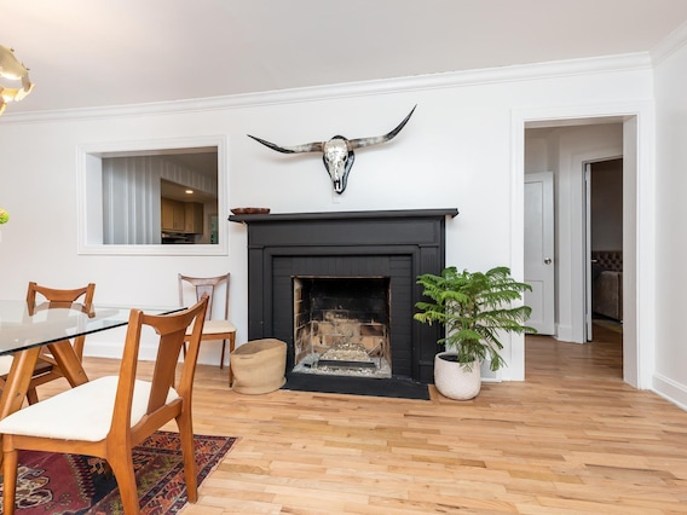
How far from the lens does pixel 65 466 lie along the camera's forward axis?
1.64m

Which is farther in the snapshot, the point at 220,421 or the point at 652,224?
the point at 652,224

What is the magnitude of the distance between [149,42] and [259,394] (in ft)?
8.55

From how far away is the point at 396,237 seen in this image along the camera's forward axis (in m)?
2.73

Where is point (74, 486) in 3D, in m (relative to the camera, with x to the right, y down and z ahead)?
(-1.19, 1.01, 1.50)

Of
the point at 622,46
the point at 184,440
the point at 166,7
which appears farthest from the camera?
the point at 622,46

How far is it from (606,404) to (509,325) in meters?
0.83

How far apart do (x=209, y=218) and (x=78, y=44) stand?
16.5 ft

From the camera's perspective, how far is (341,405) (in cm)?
241

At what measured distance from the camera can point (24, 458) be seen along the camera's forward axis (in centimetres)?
169

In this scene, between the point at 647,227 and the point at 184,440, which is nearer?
the point at 184,440

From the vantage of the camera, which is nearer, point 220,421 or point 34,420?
point 34,420

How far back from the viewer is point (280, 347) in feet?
8.93

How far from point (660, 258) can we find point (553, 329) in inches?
78.6

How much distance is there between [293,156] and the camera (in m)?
3.16

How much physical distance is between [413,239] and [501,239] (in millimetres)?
772

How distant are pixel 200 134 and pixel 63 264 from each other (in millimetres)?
1990

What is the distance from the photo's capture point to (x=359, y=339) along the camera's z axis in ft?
10.5

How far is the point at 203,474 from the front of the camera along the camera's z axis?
160 cm

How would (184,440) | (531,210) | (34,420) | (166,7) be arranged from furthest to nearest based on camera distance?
1. (531,210)
2. (166,7)
3. (184,440)
4. (34,420)

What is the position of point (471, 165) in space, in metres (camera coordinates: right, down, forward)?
(1.05, -0.76, 2.94)

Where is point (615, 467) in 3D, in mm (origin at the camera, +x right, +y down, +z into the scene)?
(1289, 1000, 1727)

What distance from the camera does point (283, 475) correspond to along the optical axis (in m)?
1.61
